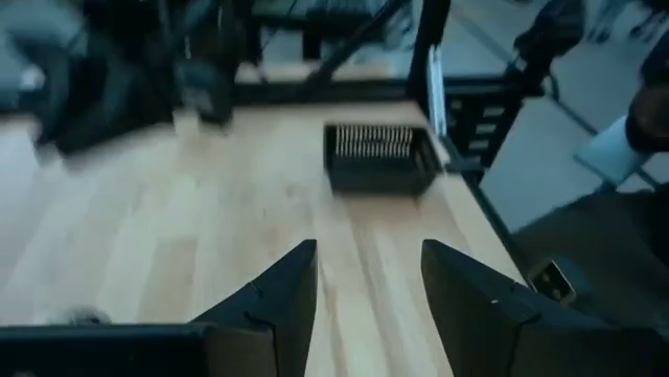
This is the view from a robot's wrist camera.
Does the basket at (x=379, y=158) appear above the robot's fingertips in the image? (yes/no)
yes
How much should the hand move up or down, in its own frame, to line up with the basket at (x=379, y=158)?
down 75 mm
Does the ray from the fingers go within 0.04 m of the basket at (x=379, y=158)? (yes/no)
no
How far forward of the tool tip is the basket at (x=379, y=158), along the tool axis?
414 mm
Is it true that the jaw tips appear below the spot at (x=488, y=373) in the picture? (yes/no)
no
